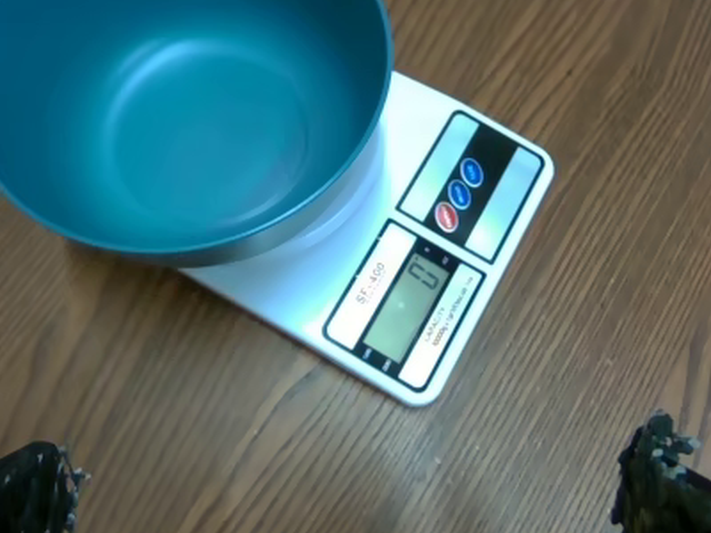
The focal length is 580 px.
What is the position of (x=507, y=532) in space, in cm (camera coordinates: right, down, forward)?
(6.9, 12.1, 26.1)

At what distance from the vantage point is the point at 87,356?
11.38 inches

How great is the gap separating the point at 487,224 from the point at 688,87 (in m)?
0.158

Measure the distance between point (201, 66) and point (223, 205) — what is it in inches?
3.04

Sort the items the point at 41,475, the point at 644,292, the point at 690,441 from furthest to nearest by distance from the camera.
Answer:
the point at 644,292
the point at 690,441
the point at 41,475

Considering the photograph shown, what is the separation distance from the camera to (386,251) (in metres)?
0.283

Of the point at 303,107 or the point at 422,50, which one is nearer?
the point at 303,107

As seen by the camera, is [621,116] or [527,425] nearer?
[527,425]

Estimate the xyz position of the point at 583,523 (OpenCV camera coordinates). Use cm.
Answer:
(10.4, 11.8, 26.2)

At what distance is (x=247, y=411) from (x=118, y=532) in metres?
0.079

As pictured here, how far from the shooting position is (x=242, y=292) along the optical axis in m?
0.276

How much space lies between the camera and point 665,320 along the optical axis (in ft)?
0.959

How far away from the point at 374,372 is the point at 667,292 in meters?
0.159

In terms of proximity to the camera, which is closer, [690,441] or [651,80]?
[690,441]

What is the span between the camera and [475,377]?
0.284 m

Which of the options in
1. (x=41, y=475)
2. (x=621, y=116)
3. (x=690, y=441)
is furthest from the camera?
(x=621, y=116)

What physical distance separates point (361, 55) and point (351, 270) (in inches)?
3.85

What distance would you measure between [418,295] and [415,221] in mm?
38

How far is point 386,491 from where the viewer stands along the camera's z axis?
26.7 cm

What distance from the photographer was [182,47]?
29.4 centimetres

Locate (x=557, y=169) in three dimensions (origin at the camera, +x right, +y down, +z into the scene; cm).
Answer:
(11.1, -5.3, 32.0)

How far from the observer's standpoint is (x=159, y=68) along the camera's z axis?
29.2 cm

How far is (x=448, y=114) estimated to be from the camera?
1.007ft
